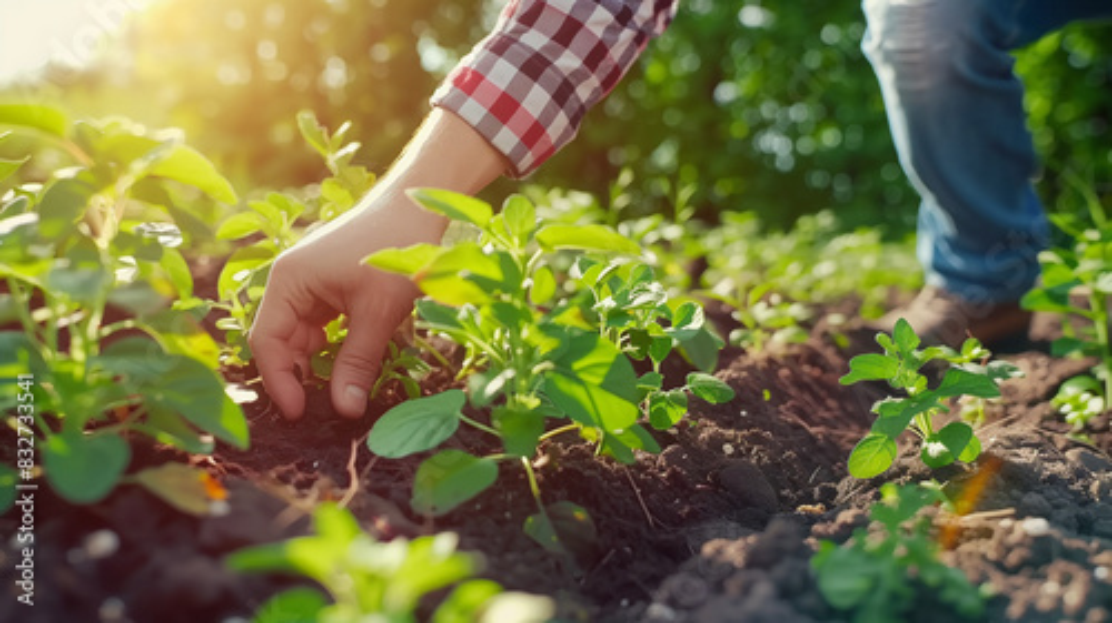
**Determine the physical width of the green seedling at (537, 350). Measure in millimeters. Number only.**
217

**which one closer to camera, the green seedling at (537, 350) or the shoe at (959, 319)?**
green seedling

**From the camera, how far is the green leaf at (586, 239) (millimeters)? Number only.**
964

